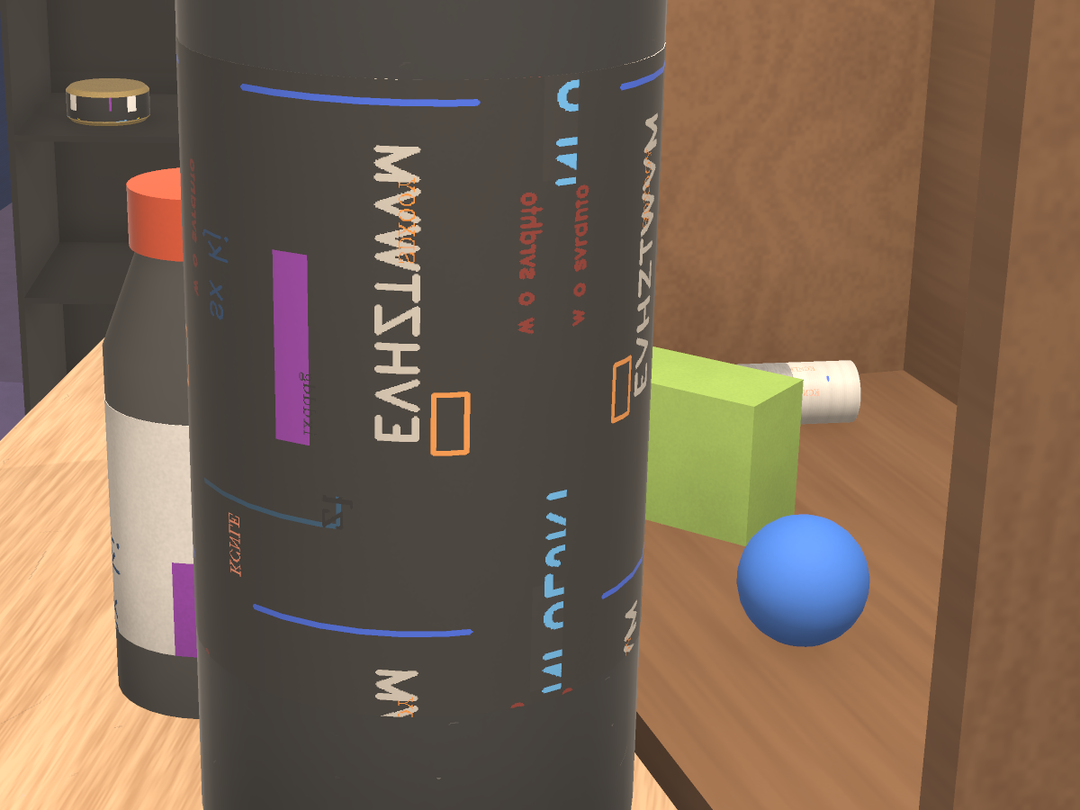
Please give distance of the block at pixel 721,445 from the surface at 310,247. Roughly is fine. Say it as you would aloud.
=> twenty centimetres
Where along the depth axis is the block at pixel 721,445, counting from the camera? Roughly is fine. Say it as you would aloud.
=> fifty-three centimetres
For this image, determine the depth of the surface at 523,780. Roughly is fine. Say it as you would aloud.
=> thirty-nine centimetres
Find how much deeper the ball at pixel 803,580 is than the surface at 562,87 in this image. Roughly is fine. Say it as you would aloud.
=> eleven centimetres
